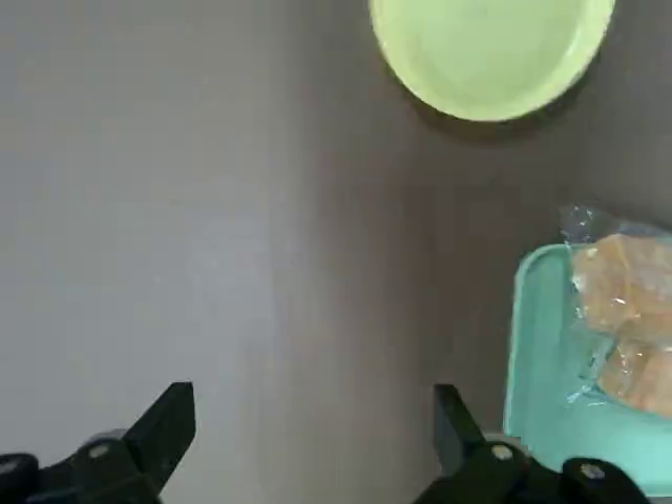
The sideways direction that takes the gripper toward the shiny round yellow plate near (481, 60) is right.
the on-screen vertical direction for getting the green tray near (591, 425) to the shiny round yellow plate near (481, 60) is up
To line up with the gripper, the green tray near (591, 425) should be shifted sideways, as seen in the image, to the left.
